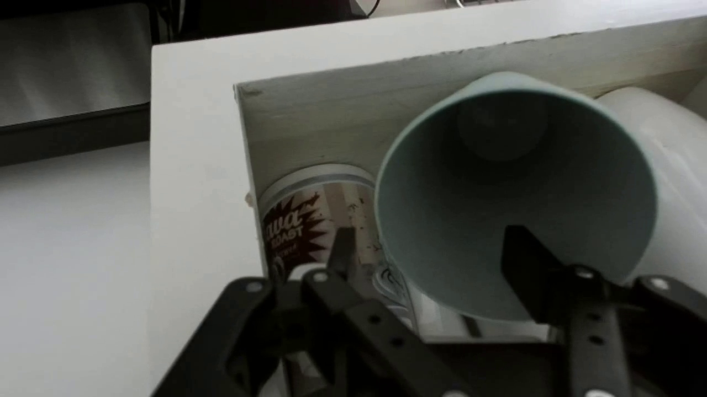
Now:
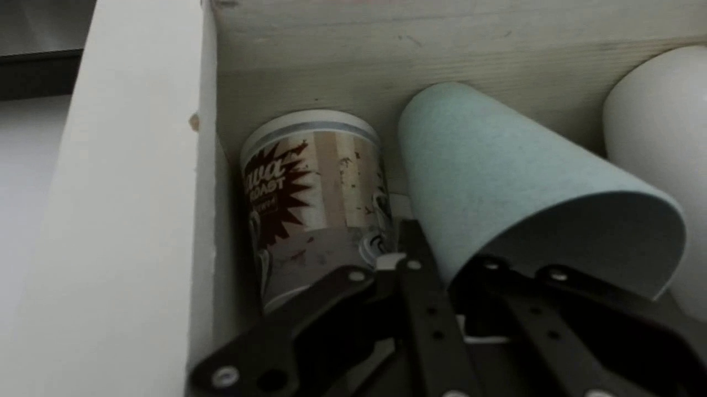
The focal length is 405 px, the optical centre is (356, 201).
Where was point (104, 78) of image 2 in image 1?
[171, 169]
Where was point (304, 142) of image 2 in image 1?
[316, 194]
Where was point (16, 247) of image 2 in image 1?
[29, 304]
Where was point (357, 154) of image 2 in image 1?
[361, 200]
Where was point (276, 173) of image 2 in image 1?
[294, 222]
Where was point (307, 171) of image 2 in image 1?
[321, 219]
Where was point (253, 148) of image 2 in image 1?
[270, 201]
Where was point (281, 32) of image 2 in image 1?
[295, 109]
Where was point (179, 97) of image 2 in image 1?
[233, 180]
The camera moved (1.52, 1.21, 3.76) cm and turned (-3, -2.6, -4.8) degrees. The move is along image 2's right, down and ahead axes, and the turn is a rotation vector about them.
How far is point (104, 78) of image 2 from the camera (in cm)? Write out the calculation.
Same point in image 1: (171, 169)
Lens distortion: small
Corrected for the turn = (171, 169) rotated by (3, 2.6, 4.8) degrees = (196, 134)
Parallax in x = 196 - 104 = 92 px
Pixels from centre = 196 - 356 = -160 px
Depth = (focal length * move right - pixels from centre * move ahead) / parallax = (405 * 1.52 - (-160) * 3.76) / 92 = (615.6 - (-601.6)) / 92 = 1217.2 / 92 = 13.2 cm
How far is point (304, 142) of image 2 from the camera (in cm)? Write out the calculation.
Same point in image 1: (316, 194)
Lens distortion: small
Corrected for the turn = (316, 194) rotated by (3, 2.6, 4.8) degrees = (336, 170)
Parallax in x = 336 - 304 = 32 px
Pixels from centre = 336 - 356 = -20 px
Depth = (focal length * move right - pixels from centre * move ahead) / parallax = (405 * 1.52 - (-20) * 3.76) / 32 = (615.6 - (-75.2)) / 32 = 690.8 / 32 = 21.6 cm
